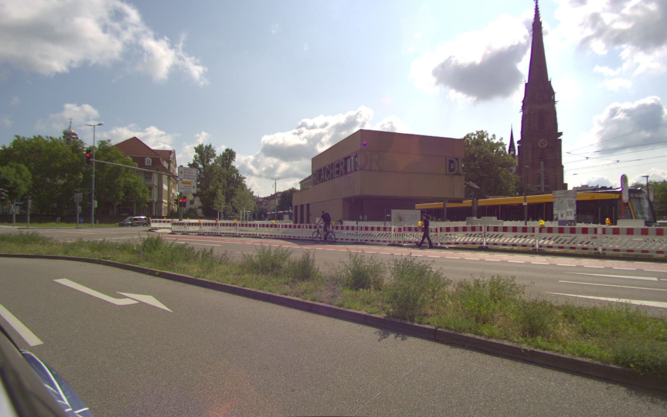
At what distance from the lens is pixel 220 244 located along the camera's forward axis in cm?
2001

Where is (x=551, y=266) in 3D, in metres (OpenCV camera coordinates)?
(6.66, 1.71, 10.36)

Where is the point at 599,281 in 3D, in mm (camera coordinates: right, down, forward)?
(6273, 1661, 8026)

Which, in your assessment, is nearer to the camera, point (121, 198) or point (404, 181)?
point (404, 181)

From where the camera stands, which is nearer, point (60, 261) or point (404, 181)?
point (60, 261)

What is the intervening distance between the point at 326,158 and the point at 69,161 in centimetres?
7047

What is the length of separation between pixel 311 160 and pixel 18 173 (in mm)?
59163

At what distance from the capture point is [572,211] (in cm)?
1825

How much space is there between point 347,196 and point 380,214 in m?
3.79

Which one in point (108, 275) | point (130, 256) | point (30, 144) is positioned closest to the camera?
point (108, 275)

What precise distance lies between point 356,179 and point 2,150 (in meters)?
83.6

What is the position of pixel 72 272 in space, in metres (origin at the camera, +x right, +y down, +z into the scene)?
(-6.79, 1.69, 9.18)

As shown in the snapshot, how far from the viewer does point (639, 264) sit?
10.3 meters

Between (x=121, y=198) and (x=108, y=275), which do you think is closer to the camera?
(x=108, y=275)

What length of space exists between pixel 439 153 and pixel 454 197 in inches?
140

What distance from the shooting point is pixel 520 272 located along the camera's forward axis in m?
9.41

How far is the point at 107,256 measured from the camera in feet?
37.1

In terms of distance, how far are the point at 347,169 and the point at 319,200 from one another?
7040 millimetres

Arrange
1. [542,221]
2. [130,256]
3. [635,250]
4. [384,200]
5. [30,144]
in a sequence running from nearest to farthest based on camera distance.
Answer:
[130,256] → [635,250] → [542,221] → [384,200] → [30,144]

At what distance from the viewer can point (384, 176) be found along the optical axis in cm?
2534

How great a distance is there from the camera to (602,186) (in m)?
22.4

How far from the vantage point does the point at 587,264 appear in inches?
424

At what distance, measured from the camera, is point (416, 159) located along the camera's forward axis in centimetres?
2630
